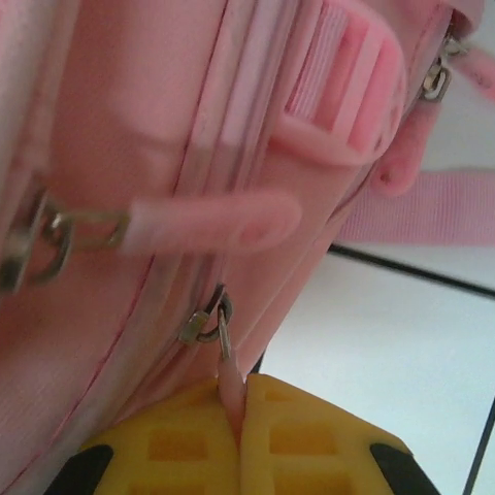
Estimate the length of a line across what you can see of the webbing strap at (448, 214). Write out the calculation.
Physical span ≈ 2.6 cm
Edge pixels: (448, 244), (450, 171)
Apparent span = √((450 - 448)² + (244 - 171)²) = 73 px
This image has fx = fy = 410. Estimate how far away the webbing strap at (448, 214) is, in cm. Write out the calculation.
Depth = focal length · physical span / apparent span = 410 · 2.6 / 73 = 14.6 cm
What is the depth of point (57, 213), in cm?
6.1
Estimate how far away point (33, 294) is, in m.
0.063
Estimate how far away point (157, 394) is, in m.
0.081
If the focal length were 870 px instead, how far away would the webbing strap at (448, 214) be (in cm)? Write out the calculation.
Depth = focal length · physical span / apparent span = 870 · 2.6 / 73 = 31.0 cm
